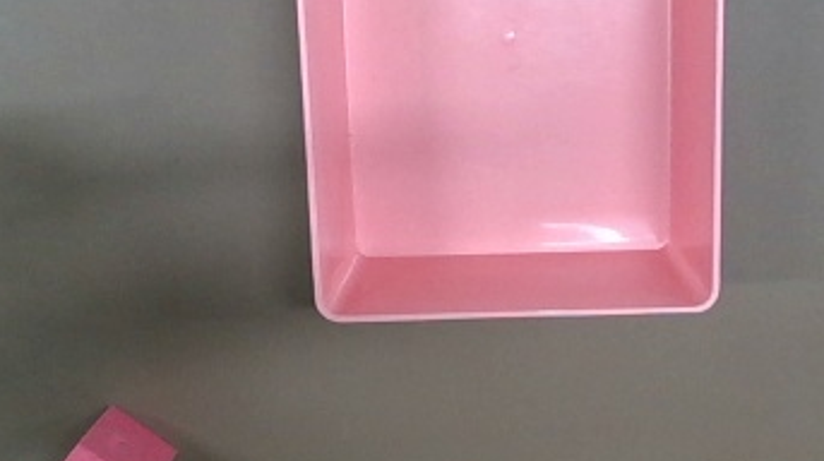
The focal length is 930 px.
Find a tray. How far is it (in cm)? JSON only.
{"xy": [505, 277], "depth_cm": 61.4}
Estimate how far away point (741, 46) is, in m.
0.625
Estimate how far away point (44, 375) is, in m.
0.674
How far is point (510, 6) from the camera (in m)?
0.621
